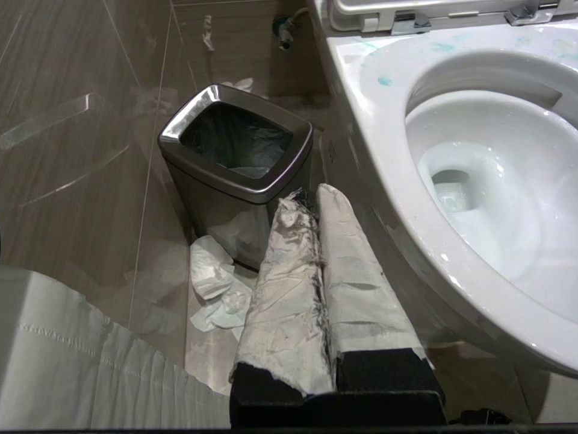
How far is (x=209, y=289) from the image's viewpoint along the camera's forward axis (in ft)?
2.48

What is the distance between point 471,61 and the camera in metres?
0.53

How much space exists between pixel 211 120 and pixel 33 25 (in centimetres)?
36.9

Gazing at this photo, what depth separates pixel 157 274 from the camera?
23.88 inches

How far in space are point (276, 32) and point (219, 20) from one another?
0.14 meters

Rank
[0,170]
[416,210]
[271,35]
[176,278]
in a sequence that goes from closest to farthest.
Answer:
[0,170] < [416,210] < [176,278] < [271,35]

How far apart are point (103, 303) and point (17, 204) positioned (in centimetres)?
15.5

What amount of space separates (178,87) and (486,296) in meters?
0.80

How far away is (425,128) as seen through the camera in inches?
22.00

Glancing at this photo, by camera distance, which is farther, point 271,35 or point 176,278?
point 271,35

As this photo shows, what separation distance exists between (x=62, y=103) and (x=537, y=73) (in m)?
0.58

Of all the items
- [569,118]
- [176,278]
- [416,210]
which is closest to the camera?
[416,210]

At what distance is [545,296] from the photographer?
0.49 metres

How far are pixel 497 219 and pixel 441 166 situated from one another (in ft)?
0.37

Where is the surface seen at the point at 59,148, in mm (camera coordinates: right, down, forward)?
(-219, -65, 365)

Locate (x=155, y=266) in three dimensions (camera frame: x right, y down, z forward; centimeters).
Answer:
(-20.8, 7.6, 59.9)

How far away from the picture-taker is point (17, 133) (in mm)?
307

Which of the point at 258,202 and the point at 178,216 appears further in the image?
the point at 178,216

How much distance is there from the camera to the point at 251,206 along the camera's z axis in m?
0.60

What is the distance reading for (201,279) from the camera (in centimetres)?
77.2

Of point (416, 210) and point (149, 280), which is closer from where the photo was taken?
point (416, 210)

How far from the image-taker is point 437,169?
602mm

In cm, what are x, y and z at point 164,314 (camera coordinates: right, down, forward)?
(-19.7, 15.4, 60.8)
